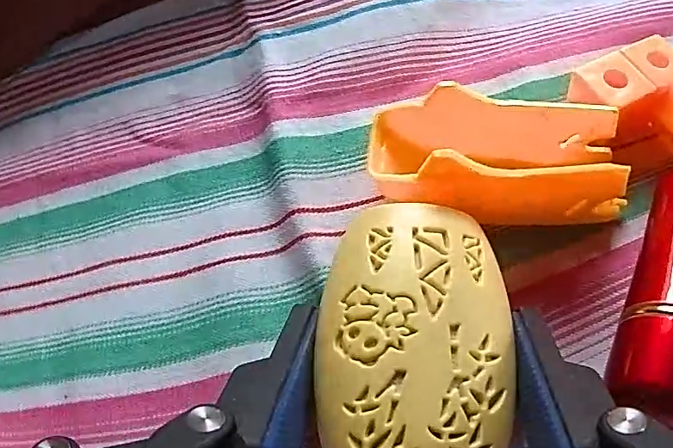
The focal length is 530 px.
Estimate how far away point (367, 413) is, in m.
0.092
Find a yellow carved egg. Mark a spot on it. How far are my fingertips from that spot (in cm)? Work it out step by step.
Where the fingertips would meet: at (413, 316), depth: about 13.1 cm
Yellow carved egg: at (414, 328), depth: about 10.1 cm
Forward = object depth - fingertip depth = 10.1 - 13.1 = -3.0 cm
Right of the fingertips: about 0.0 cm
Down from the fingertips: about -0.6 cm
Straight-line distance = sqrt(forward^2 + right^2 + down^2) = sqrt((-3.0)^2 + 0.0^2 + (-0.6)^2) = 3.1 cm
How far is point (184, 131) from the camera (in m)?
0.158
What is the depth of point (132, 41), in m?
0.182
